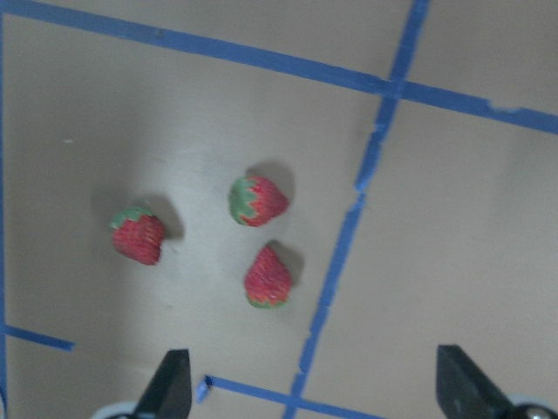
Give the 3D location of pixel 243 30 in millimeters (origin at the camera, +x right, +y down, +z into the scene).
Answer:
(-21, -101, 226)

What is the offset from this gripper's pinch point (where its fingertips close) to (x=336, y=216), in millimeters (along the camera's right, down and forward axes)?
(24, -54, 97)

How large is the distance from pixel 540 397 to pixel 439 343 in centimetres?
8.7

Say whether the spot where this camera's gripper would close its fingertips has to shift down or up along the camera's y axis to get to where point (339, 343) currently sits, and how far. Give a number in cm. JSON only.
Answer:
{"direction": "down", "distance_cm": 3.7}

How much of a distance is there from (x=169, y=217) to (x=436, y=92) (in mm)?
181

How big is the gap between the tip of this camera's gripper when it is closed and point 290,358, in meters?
0.15

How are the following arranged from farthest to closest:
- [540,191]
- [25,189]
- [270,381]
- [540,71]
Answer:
1. [270,381]
2. [25,189]
3. [540,191]
4. [540,71]

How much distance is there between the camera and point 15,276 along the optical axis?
298 millimetres

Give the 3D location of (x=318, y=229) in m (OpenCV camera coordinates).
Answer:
(0.025, 0.012, 0.262)

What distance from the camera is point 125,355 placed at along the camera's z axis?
0.31m

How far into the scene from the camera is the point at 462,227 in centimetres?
25.1

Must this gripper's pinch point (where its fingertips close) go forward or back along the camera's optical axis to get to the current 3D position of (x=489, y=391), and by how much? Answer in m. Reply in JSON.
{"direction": "back", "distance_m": 0.048}

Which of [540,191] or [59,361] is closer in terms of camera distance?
[540,191]

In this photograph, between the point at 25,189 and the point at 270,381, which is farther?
the point at 270,381

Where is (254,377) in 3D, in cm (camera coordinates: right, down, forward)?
(-2.0, 12.6, 30.6)

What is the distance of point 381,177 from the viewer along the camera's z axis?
24.6cm

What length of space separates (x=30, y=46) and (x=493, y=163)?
0.932 feet

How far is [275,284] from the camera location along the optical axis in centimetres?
25.2

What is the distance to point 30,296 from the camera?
30.2cm

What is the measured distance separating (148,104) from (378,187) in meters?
0.15

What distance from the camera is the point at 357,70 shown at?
0.746 feet

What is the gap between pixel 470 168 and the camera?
239mm

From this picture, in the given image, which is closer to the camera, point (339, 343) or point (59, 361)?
point (339, 343)

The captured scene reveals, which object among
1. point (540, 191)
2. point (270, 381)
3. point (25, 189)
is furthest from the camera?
point (270, 381)

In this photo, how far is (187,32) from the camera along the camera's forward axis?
9.05 inches

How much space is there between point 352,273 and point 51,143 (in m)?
0.21

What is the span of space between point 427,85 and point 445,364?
0.503 ft
